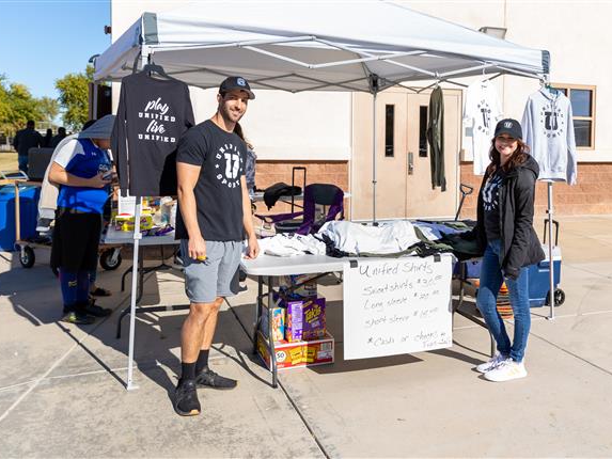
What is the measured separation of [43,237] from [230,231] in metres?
5.29

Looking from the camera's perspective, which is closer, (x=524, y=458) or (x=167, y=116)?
(x=524, y=458)

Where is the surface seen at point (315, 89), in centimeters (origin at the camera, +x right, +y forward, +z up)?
(13, 741, 192)

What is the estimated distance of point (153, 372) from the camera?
4001 mm

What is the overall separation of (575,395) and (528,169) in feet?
5.08

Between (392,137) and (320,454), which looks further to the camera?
(392,137)

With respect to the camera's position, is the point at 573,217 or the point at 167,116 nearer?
the point at 167,116

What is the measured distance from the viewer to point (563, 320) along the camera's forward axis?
17.2 feet

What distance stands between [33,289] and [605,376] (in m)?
5.92

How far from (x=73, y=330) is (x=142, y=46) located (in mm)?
2765

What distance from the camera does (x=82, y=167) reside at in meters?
4.70

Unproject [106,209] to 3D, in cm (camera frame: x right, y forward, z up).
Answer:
(-226, 611, 22)

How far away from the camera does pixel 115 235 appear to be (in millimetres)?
4769

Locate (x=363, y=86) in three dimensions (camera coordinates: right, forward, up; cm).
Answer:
(80, 749, 197)

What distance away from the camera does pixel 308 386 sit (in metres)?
3.76

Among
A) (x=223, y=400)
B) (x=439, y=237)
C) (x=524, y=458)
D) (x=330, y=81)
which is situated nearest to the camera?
(x=524, y=458)

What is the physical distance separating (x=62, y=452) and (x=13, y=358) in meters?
1.71

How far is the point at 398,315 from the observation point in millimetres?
3840

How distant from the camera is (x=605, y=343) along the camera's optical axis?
15.2 ft

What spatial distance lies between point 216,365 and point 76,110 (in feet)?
227

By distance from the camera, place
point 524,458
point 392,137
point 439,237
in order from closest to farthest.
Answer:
1. point 524,458
2. point 439,237
3. point 392,137

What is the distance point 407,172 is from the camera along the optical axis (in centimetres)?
1125

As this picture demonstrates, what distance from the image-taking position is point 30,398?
358 cm
